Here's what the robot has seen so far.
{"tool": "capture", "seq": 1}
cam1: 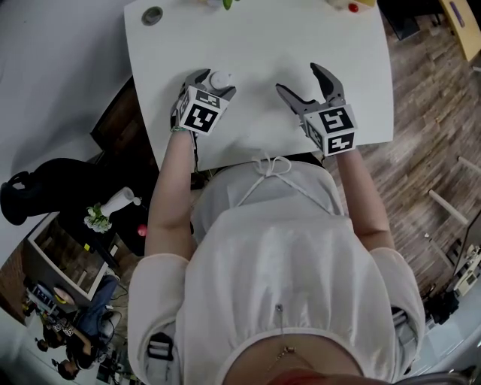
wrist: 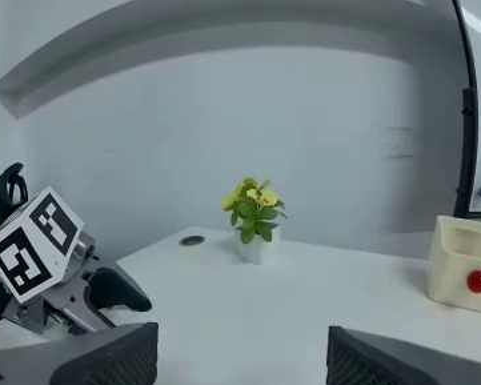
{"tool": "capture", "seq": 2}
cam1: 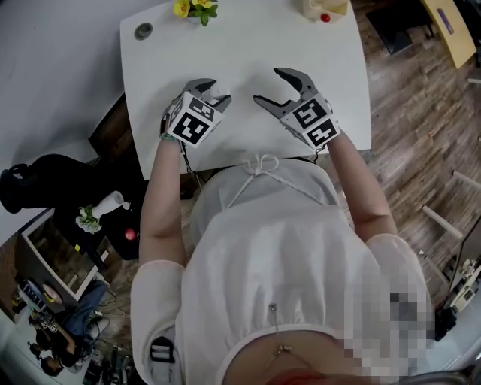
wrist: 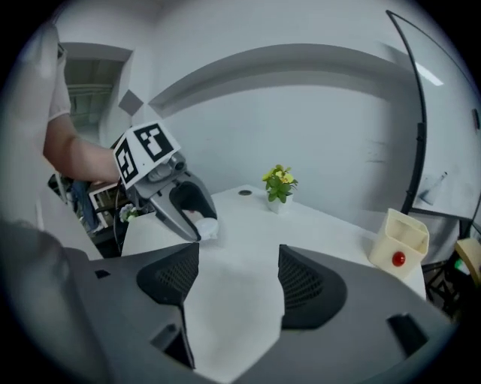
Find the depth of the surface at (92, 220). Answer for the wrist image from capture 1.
75.0 cm.
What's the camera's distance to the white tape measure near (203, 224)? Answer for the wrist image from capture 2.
Depth: 18.9 cm.
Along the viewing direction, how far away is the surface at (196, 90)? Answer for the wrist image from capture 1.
Maybe 65.2 cm.
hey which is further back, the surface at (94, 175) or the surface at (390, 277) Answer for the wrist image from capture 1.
The surface at (94, 175), by depth.
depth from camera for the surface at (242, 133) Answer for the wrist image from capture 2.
It's roughly 66.3 cm from the lens.
